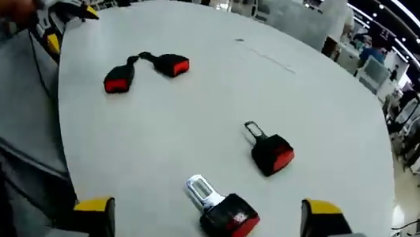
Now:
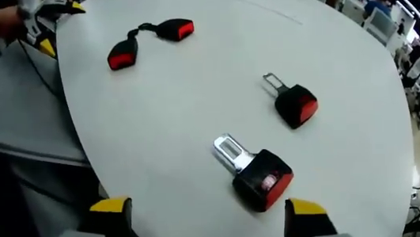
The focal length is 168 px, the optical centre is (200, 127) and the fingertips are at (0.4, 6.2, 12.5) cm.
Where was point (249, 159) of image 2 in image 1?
[218, 200]
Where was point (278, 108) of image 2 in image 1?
[253, 156]
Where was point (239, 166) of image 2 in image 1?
[207, 206]
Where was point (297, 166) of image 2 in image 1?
[263, 211]
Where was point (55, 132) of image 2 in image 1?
[42, 137]
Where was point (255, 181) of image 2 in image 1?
[221, 221]
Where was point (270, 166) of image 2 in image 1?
[237, 209]
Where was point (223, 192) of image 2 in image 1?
[190, 228]
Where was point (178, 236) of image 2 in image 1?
out of view
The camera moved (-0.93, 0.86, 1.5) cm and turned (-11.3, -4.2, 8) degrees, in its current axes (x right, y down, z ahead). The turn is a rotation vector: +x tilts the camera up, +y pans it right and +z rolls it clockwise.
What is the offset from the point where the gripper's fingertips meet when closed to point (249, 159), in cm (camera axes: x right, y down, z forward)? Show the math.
Match in image 1: (218, 200)
Lens distortion: small
Corrected for the turn = (218, 200) rotated by (11.3, 4.2, -8) degrees = (236, 160)
Disparity in x = 236 - 249 = -13 px
Pixels from centre = 236 - 200 = 36 px
Depth = (focal length · move right - pixels from centre · move ahead) / disparity = (168 · (-0.93) - 36 · 1.5) / (-13) = (-156.24 - 54) / (-13) = -210.24 / (-13) = 16.2 cm
Right of the camera ≈ 5.0 cm
Down from the camera ≈ 3.2 cm
Offset = (right, down, depth) - fingertips = (5.0, 3.2, 16.2) - (0.4, 6.2, 12.5) = (4.6, -3.0, 3.7) cm
If I closed now, would that point be between the fingertips? no
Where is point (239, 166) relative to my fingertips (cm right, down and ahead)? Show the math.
Match in image 1: (207, 206)
Lens distortion: small
Corrected for the turn = (207, 206) rotated by (11.3, 4.2, -8) degrees = (227, 167)
Disparity in x = 227 - 239 = -12 px
Pixels from centre = 227 - 200 = 27 px
Depth = (focal length · move right - pixels from centre · move ahead) / disparity = (168 · (-0.93) - 27 · 1.5) / (-12) = (-156.24 - 40.5) / (-12) = -196.74 / (-12) = 16.4 cm
Right of the camera ≈ 4.0 cm
Down from the camera ≈ 4.0 cm
Offset = (right, down, depth) - fingertips = (4.0, 4.0, 16.4) - (0.4, 6.2, 12.5) = (3.6, -2.2, 3.9) cm
If I closed now, would that point be between the fingertips? no
